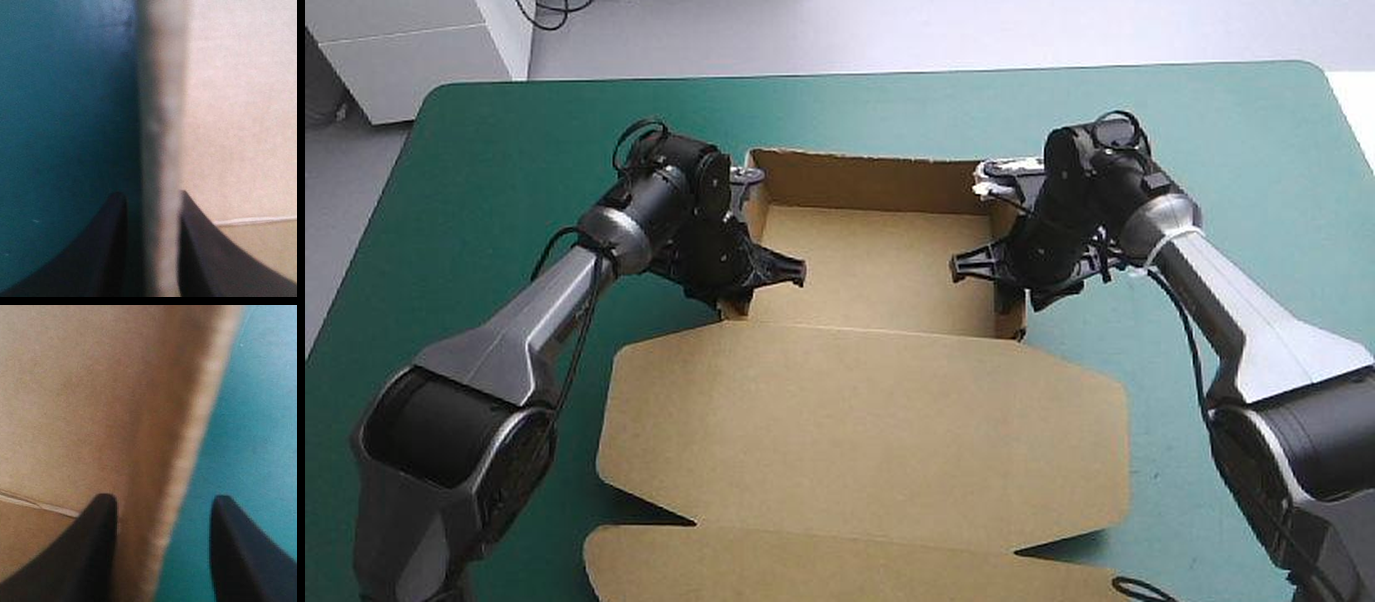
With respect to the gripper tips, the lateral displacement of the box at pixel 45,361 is 4.7 centimetres to the left.
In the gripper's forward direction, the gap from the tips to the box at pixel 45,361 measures 5.9 centimetres.
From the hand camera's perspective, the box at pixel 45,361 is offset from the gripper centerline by 3.6 centimetres up.
